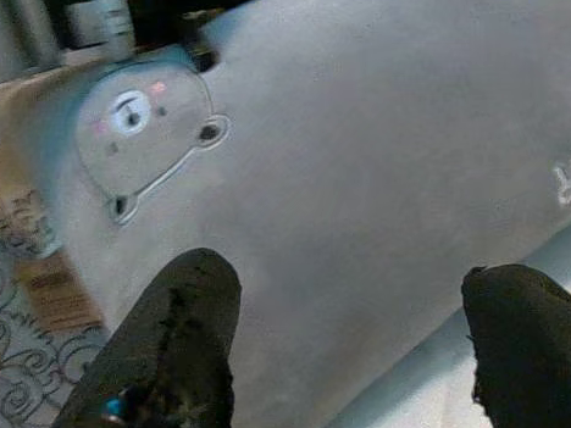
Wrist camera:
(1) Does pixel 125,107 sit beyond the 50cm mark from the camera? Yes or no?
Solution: No.
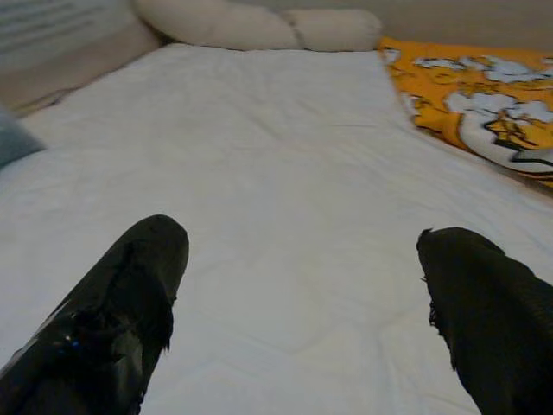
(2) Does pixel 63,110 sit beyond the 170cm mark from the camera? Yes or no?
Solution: No.
